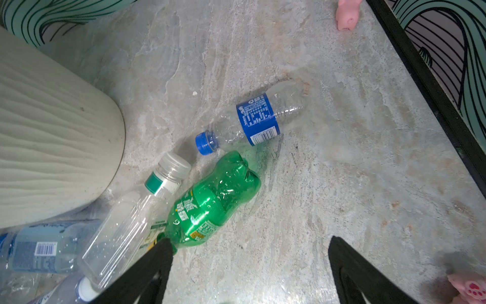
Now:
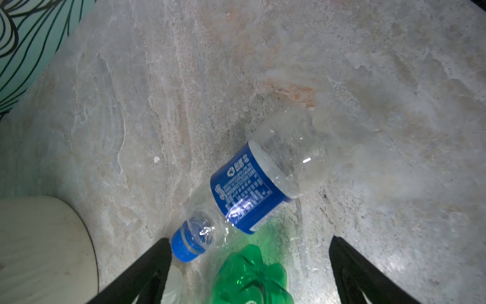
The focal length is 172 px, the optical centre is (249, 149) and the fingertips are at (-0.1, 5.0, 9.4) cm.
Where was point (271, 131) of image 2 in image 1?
[281, 87]
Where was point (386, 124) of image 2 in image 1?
[343, 118]
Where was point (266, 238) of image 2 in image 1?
[253, 161]
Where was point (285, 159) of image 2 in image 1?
[283, 104]
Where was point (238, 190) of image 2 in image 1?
[252, 110]
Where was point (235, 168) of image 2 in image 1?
[254, 100]
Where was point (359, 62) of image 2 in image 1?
[340, 79]
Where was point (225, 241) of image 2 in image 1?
[235, 138]
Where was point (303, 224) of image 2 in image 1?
[278, 159]
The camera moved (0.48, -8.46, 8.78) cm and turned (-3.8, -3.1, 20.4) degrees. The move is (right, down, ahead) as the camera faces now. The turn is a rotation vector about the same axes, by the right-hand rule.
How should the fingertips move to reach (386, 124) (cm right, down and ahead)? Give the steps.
In image 1: (343, 118)
Lens distortion: small
Without the rotation = (343, 118) rotated by (3.8, 3.1, -20.4) degrees = (338, 71)
Disparity in y = 71 − 124 = -53 px
Pixels from centre = 71 − 149 = -78 px
Depth = (focal length × move down − pixels from centre × move ahead) / disparity = (172 × (-8.46) − (-78) × 8.78) / (-53) = (-1455.12 − (-684.84)) / (-53) = -770.28 / (-53) = 14.5 cm
Right of the camera = (x − centre x) × depth / focal length = (386 − 249) × 14.5 / 172 = 11.5 cm
Down from the camera = (y − centre y) × depth / focal length = (124 − 149) × 14.5 / 172 = -2.1 cm
Offset = (right, down, depth) − fingertips = (11.5, -2.1, 14.5) − (-0.1, 5.0, 9.4) = (11.6, -7.1, 5.1) cm
Between the fingers? no
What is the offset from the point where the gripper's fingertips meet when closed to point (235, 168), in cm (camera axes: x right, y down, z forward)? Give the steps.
In image 1: (254, 100)
Lens distortion: small, but non-square pixels can throw off triangulation
Depth by eye ≈ 12.6 cm
Right of the camera = (x − centre x) × depth / focal length = (235 − 249) × 12.6 / 172 = -1.0 cm
Down from the camera = (y − centre y) × depth / focal length = (168 − 149) × 12.6 / 172 = 1.4 cm
Offset = (right, down, depth) − fingertips = (-1.0, 1.4, 12.6) − (-0.1, 5.0, 9.4) = (-0.9, -3.6, 3.2) cm
Between the fingers? no
